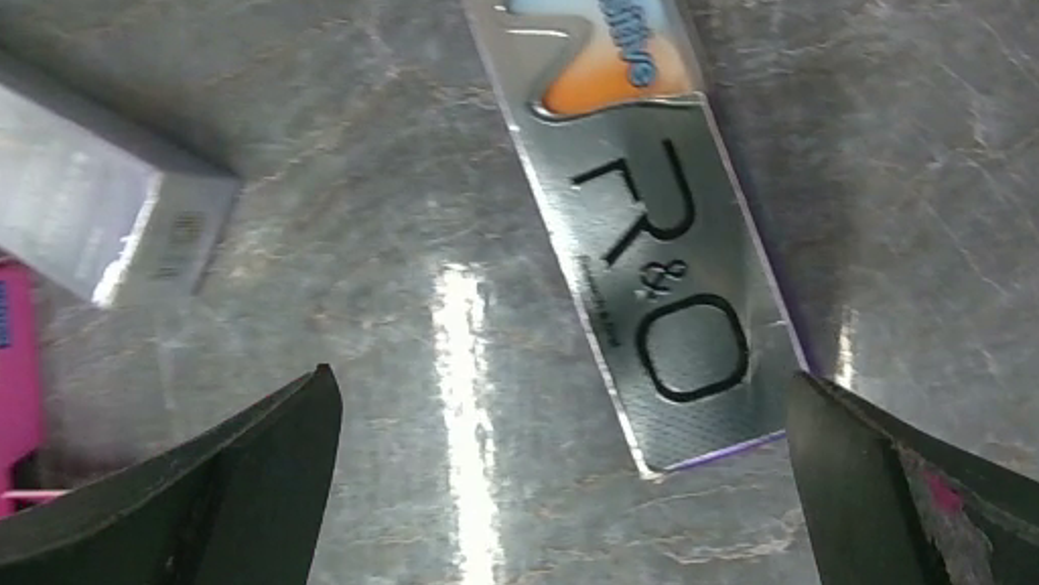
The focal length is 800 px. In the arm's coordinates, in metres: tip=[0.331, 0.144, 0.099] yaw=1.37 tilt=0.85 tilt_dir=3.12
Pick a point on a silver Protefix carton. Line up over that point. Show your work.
Silver Protefix carton: pixel (39, 169)
Going straight down, the gripper lands at: (599, 361)
Gap right in the picture: about -0.161 m
Gap up in the picture: about 0.051 m
Picture right, in the arm's axes = (cos(yaw), sin(yaw)) = (cos(1.37), sin(1.37)) = (0.199, 0.980)
Picture up, in the arm's axes = (-sin(yaw), cos(yaw)) = (-0.980, 0.199)
Move = gap right * picture right + gap up * picture up = -0.161 * (0.199, 0.980) + 0.051 * (-0.980, 0.199) = (-0.082, -0.148) m
Target = tip + move = (0.331, 0.144) + (-0.082, -0.148) = (0.249, -0.004) m
Length of the move = sqrt((-0.082)^2 + (-0.148)^2) = 0.169 m
Already lined up (within 0.02 m)? 0.169 >= 0.02, so no
